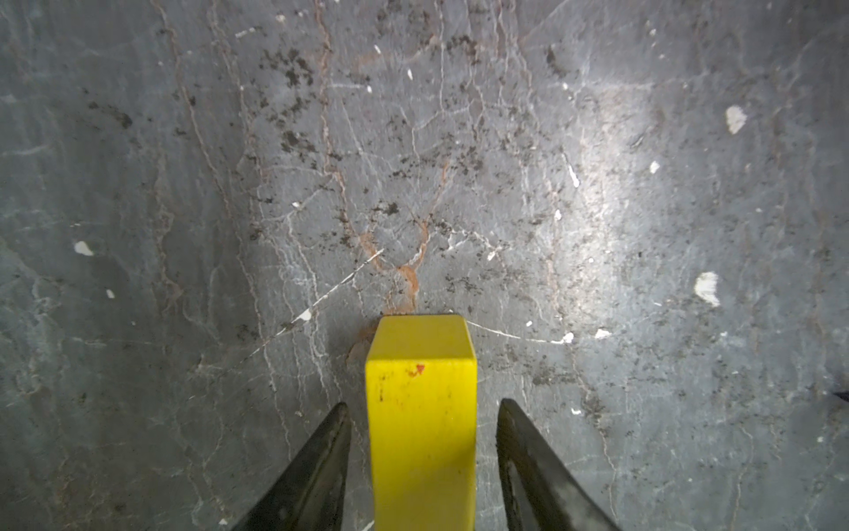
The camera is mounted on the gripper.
Seen from the camera, the yellow brick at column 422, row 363 lies at a depth of 7.6 cm.
The lateral and vertical move bringing the gripper in line with the yellow brick is 0.0 cm to the left and 3.1 cm up.
